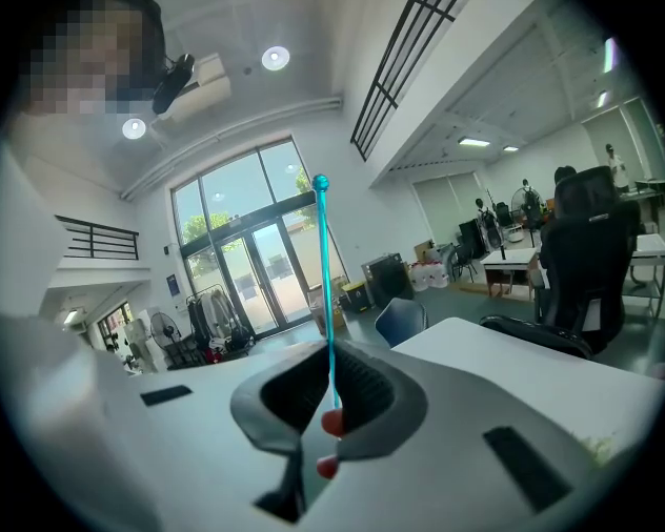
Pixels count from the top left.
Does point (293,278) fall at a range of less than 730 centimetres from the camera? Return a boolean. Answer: True
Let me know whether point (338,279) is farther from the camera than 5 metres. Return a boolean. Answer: False
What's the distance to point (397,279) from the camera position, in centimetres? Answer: Around 246.4 centimetres.
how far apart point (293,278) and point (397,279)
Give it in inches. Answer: Around 80.7 inches.
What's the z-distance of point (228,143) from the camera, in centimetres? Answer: Around 265.7 centimetres.
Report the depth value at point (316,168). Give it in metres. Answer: Around 3.096 metres.
